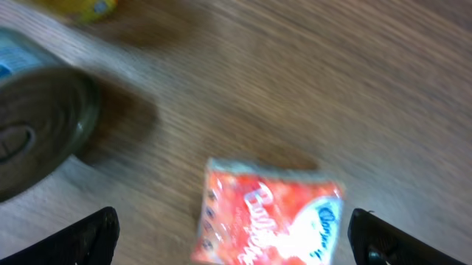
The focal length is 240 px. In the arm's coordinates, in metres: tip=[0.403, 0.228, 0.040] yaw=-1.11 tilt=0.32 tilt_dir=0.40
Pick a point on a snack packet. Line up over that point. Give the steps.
Snack packet: pixel (271, 210)
Spot straight below the gripper: (232, 201)
Error right in the image ≈ 0.018 m
Error up in the image ≈ -0.004 m
Image right, in the arm's axes = (cos(yaw), sin(yaw)) = (cos(-1.11), sin(-1.11)) = (0.445, -0.896)
Image up, in the arm's axes = (-sin(yaw), cos(yaw)) = (0.896, 0.445)
Move = error right × image right + error up × image up = 0.018 × (0.445, -0.896) + (-0.004) × (0.896, 0.445) = (0.004, -0.018) m
Target = tip + move = (0.403, 0.228) + (0.004, -0.018) = (0.407, 0.210) m
Length of the move = √(0.004² + (-0.018)²) = 0.018 m
Lined up before moving (within 0.02 m)? 0.018 < 0.02, so yes
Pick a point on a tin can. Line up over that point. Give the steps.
Tin can: pixel (72, 11)
Spot straight below the gripper: (232, 201)
Error right in the image ≈ -0.083 m
Error up in the image ≈ 0.092 m
Image right, in the arm's axes = (cos(yaw), sin(yaw)) = (cos(-1.11), sin(-1.11)) = (0.445, -0.896)
Image up, in the arm's axes = (-sin(yaw), cos(yaw)) = (0.896, 0.445)
Move = error right × image right + error up × image up = -0.083 × (0.445, -0.896) + 0.092 × (0.896, 0.445) = (0.045, 0.115) m
Target = tip + move = (0.403, 0.228) + (0.045, 0.115) = (0.448, 0.343) m
Length of the move = √(0.045² + 0.115²) = 0.123 m
Lined up before moving (within 0.02 m)? 0.123 ≥ 0.02, so no
